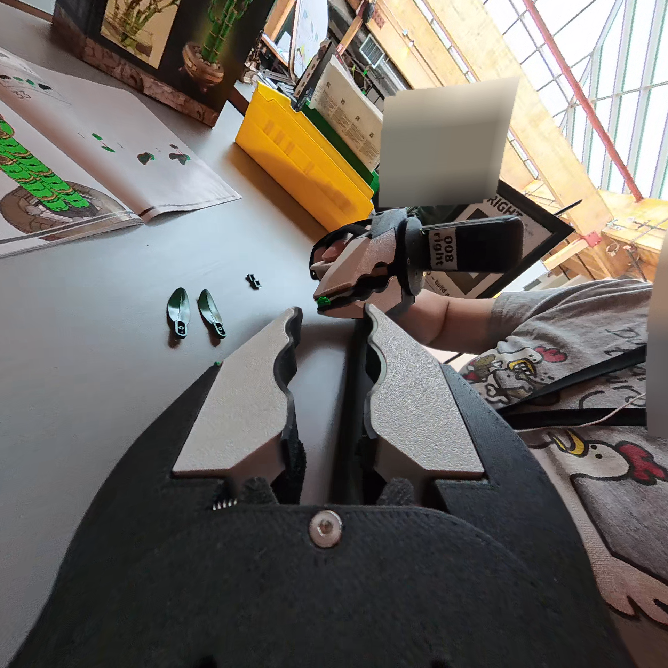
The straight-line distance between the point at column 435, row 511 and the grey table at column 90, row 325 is 19.4 cm.
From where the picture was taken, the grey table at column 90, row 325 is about 15.9 cm away.
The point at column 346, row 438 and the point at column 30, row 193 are 27.5 cm apart.
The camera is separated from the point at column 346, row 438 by 23.6 cm.
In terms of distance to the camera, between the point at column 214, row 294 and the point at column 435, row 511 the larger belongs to the point at column 214, row 294.
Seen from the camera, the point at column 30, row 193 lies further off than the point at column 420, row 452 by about 11.0 cm.
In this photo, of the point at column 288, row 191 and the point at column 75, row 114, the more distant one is the point at column 288, row 191.
